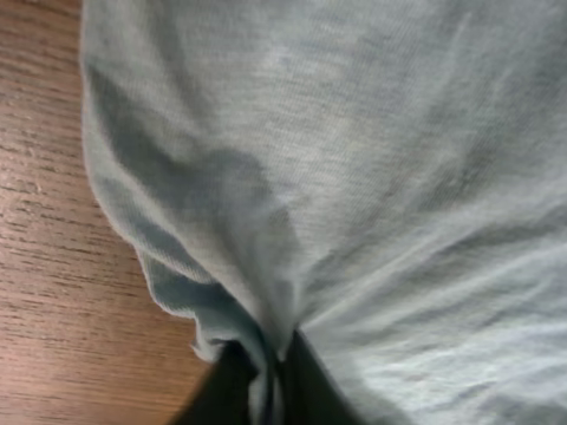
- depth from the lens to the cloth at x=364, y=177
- About 0.076 m from the camera.
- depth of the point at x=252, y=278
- About 0.086 m from the camera.
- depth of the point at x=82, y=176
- About 0.071 m from the camera.
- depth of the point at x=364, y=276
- About 0.088 m from the camera.
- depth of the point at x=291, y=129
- About 0.070 m from the camera.
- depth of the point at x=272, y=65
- About 0.064 m from the camera.
